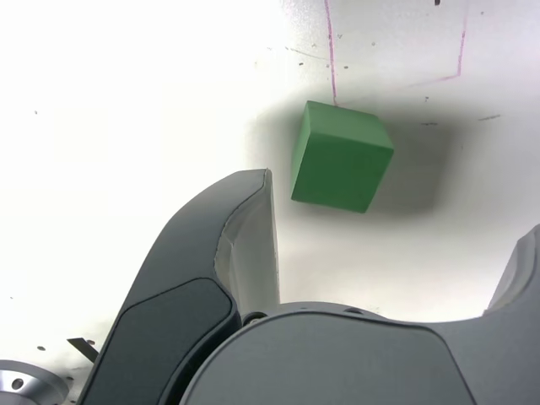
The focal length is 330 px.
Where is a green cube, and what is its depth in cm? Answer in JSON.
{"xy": [339, 155], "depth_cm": 15.2}
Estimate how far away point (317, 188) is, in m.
0.163
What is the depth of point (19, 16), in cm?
16.1
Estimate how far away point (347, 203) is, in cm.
16.7
